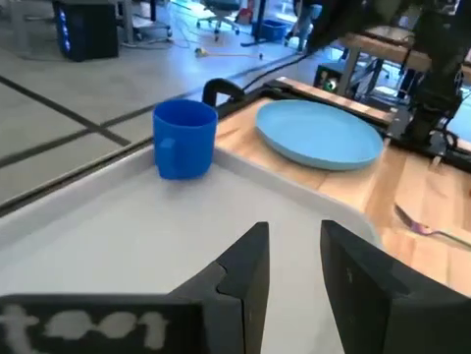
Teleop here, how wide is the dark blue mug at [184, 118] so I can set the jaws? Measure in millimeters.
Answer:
Around 80 mm, I'd say.
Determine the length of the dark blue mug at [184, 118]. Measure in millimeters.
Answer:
About 117 mm.
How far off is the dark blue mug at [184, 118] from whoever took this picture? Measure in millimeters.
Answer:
Its depth is about 477 mm.
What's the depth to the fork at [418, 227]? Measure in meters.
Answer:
Approximately 0.483 m.
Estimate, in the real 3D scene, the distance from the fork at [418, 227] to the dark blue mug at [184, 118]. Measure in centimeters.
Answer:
~39.1 cm
